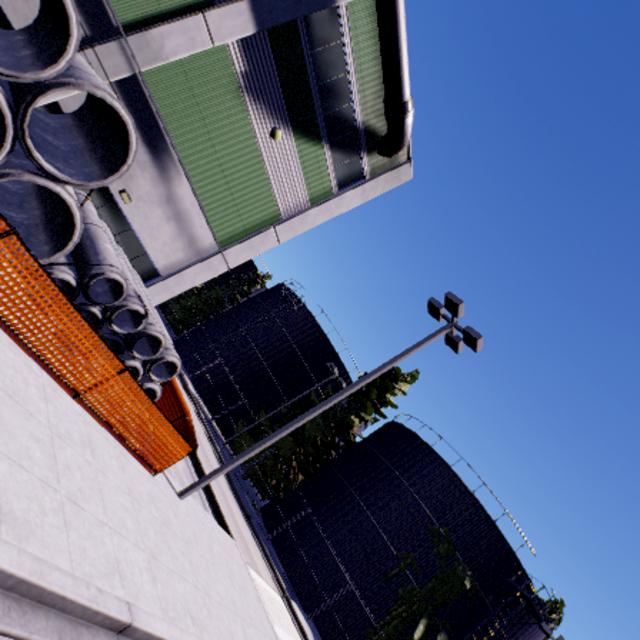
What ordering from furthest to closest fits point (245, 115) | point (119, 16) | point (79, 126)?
point (245, 115) → point (119, 16) → point (79, 126)

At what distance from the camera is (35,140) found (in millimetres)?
10125

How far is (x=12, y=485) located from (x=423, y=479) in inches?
1094

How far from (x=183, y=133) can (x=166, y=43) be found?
2.76 m

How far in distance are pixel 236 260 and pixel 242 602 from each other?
12695 millimetres

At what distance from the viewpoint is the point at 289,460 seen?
35587mm

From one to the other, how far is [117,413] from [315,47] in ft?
47.7

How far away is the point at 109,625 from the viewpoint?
6142 mm

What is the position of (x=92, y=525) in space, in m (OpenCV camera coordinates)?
(-3.31, 3.00, 6.97)

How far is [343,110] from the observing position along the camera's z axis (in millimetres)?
18915

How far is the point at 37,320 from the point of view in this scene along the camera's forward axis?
26.2 ft

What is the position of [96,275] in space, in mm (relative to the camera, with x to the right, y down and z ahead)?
(-5375, -1096, 11515)

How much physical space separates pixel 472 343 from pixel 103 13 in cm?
1461

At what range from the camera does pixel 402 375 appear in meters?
39.1

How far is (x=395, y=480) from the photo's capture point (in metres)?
30.4

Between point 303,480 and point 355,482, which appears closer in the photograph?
point 355,482

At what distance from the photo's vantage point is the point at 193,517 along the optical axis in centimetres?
1306

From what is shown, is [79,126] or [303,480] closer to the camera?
[79,126]

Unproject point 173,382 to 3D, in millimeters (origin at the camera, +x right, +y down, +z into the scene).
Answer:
(-4938, 2115, 16022)

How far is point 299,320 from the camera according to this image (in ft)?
142

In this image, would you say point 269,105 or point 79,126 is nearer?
point 79,126

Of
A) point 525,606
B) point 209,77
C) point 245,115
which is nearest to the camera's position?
point 209,77

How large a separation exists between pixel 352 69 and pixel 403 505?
975 inches
